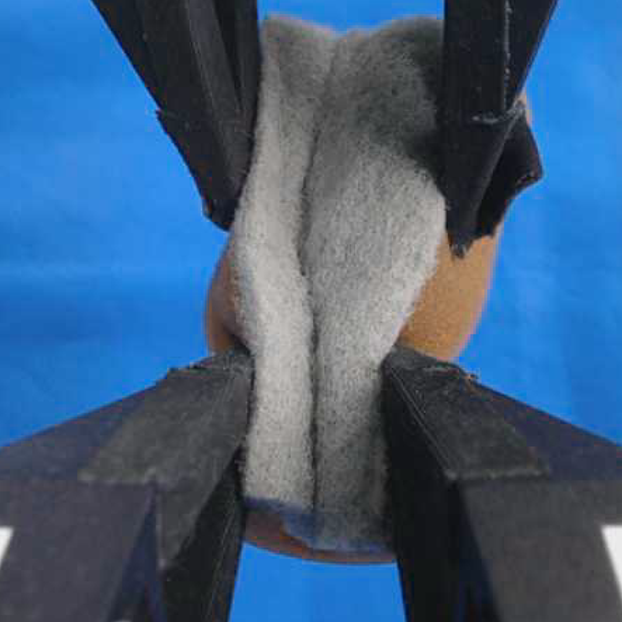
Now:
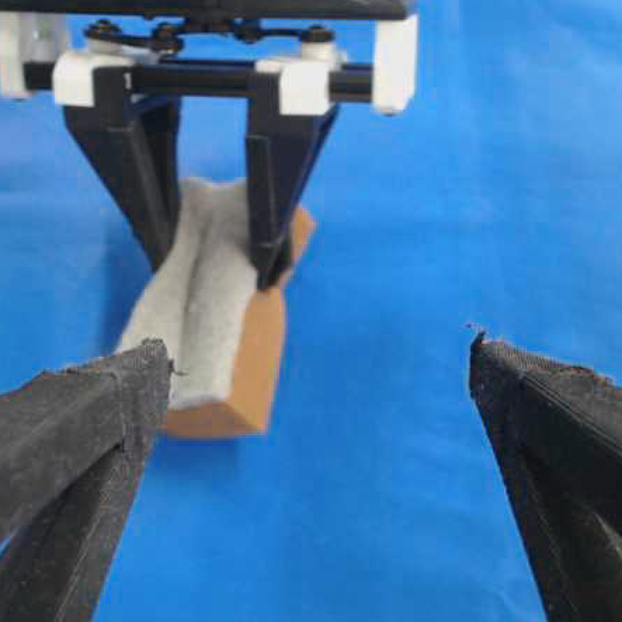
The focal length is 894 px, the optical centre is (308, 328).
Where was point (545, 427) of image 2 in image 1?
on the gripper
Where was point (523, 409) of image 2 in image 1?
on the gripper
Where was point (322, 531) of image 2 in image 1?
out of view
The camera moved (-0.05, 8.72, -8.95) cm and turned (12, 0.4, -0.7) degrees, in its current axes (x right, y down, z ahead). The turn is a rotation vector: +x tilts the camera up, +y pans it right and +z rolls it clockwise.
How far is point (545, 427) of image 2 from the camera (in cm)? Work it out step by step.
Same point in image 1: it moves with the camera, so can't triangulate
Depth by eye ≈ 12.6 cm
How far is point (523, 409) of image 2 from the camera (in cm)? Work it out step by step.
Same point in image 1: it moves with the camera, so can't triangulate
Depth by eye ≈ 13.7 cm
